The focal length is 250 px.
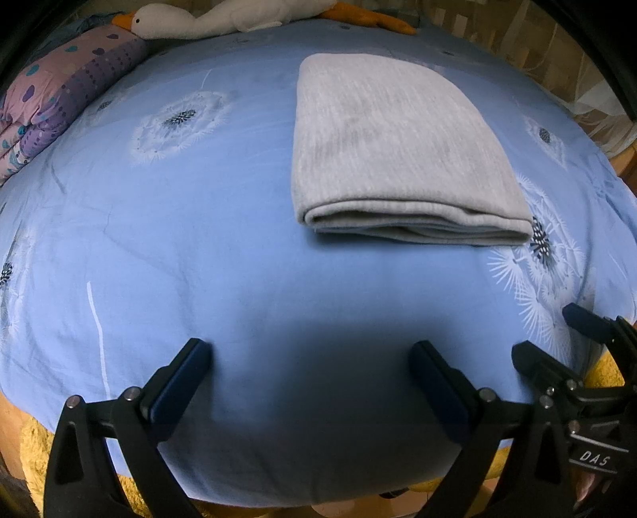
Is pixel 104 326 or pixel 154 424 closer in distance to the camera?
pixel 154 424

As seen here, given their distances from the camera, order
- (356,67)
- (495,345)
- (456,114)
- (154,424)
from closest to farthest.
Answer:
(154,424) < (495,345) < (456,114) < (356,67)

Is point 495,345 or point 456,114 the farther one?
point 456,114

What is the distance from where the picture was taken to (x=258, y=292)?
4.81 inches

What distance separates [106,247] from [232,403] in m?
0.148

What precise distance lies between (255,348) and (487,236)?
0.151 meters

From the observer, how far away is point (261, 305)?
11.9cm

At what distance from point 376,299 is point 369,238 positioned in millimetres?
36

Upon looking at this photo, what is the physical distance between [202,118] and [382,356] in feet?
0.888

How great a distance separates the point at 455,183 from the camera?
0.358 ft

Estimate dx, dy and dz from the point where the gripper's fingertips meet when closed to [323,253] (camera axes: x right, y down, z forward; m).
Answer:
(0.009, -0.045, 0.000)

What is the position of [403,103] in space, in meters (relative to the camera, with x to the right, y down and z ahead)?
(0.069, -0.122, 0.136)

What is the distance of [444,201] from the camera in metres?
0.103

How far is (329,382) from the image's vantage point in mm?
104

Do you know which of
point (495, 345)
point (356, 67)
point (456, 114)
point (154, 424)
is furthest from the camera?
point (356, 67)

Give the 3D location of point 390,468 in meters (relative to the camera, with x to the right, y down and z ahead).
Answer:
(0.040, 0.094, 0.085)

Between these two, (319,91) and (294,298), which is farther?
(319,91)

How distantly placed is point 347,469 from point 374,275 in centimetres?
10.0

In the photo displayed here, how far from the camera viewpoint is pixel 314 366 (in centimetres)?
10.7

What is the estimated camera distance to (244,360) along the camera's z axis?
4.24 inches

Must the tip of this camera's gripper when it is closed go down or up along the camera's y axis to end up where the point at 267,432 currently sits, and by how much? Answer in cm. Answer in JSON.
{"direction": "down", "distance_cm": 3.8}

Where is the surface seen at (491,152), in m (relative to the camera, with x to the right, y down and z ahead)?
(0.127, -0.083, 0.118)

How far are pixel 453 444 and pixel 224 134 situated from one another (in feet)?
0.933

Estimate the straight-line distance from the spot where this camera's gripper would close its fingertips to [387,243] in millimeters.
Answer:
69

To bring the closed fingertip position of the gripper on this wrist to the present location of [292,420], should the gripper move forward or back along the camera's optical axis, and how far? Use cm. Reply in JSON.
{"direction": "back", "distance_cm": 3.4}

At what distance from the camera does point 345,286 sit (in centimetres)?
12.3

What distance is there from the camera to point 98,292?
4.80 inches
